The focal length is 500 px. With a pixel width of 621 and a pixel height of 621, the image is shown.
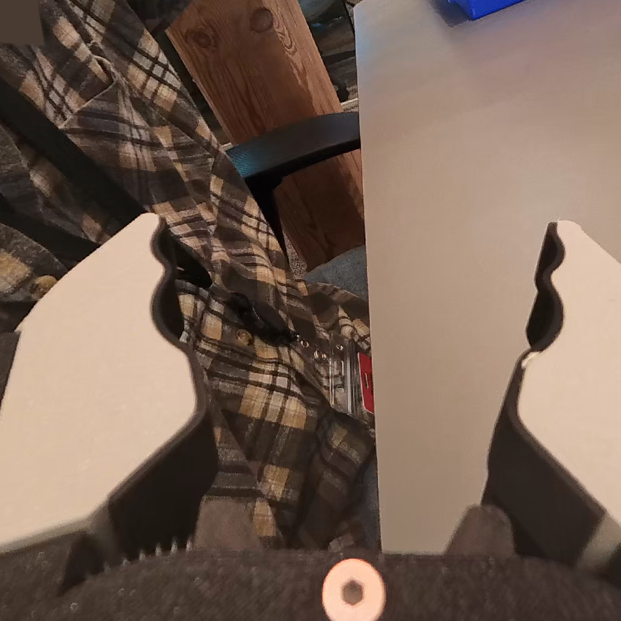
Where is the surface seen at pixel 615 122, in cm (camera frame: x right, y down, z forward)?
(18.5, -11.4, 27.4)

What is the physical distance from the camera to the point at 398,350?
23.5 cm

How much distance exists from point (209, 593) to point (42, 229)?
0.792 feet

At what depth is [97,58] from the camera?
0.30 m

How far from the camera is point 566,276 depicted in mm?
96

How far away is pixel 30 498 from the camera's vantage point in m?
0.07

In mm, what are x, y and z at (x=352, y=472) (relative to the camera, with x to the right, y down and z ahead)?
(27, 94, 311)

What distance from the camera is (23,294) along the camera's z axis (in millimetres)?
224

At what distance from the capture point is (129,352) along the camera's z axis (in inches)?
3.38

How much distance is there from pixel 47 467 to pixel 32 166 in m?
0.23

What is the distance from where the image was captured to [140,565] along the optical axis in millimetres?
57

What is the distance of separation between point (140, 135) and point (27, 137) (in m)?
0.06

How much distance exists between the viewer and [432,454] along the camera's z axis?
0.642 ft

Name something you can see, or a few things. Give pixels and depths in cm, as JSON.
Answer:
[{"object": "table", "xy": [600, 168], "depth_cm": 25.4}, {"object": "wooden post", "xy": [252, 52], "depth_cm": 74.5}]

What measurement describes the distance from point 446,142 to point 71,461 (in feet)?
1.06
